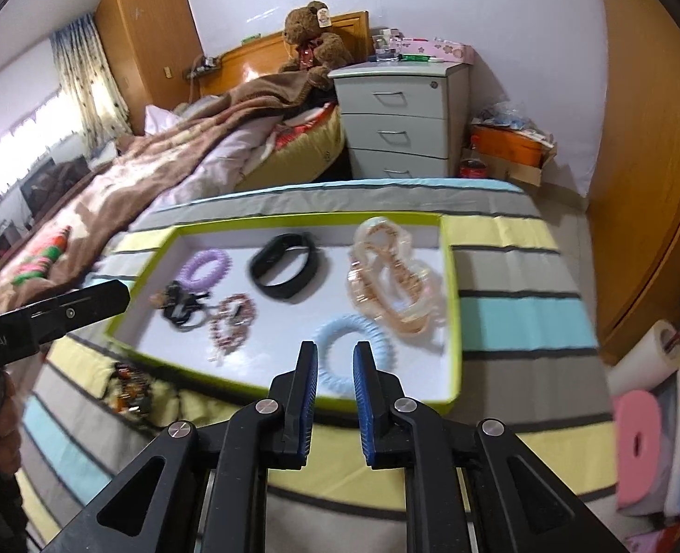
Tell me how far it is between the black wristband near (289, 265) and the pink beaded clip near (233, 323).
7.1 cm

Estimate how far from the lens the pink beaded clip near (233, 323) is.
21.2 cm

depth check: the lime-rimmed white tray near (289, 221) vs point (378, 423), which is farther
The lime-rimmed white tray near (289, 221)

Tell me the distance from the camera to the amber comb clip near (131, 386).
17.9 cm

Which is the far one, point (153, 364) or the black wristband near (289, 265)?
The black wristband near (289, 265)

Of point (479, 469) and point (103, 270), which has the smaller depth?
Point (479, 469)

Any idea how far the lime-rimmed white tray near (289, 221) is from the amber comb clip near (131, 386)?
20.5 cm

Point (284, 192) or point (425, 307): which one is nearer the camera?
Point (425, 307)

